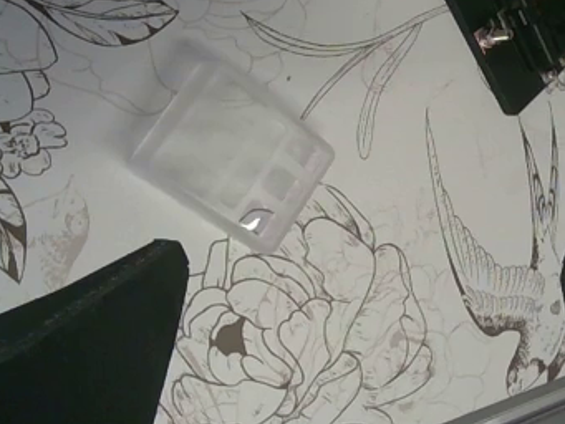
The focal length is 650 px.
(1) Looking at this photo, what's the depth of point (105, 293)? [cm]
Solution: Depth: 11.4 centimeters.
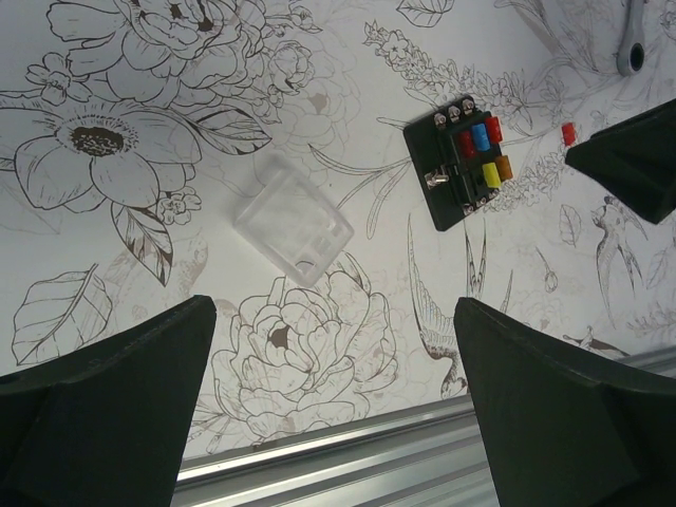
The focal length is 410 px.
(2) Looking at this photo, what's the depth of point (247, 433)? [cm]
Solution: Depth: 27.1 centimeters.
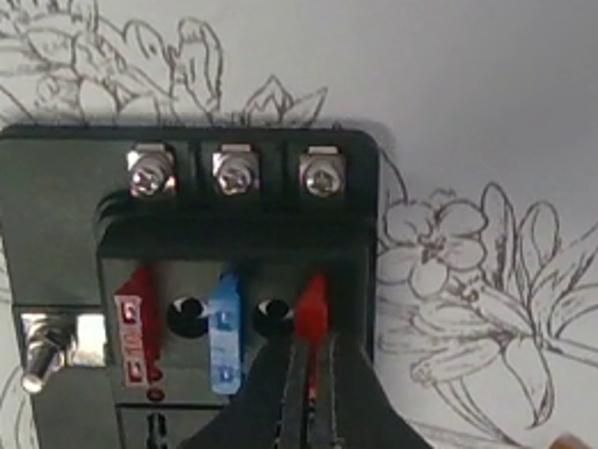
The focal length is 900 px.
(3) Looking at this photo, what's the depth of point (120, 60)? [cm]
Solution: Depth: 15.8 centimeters.
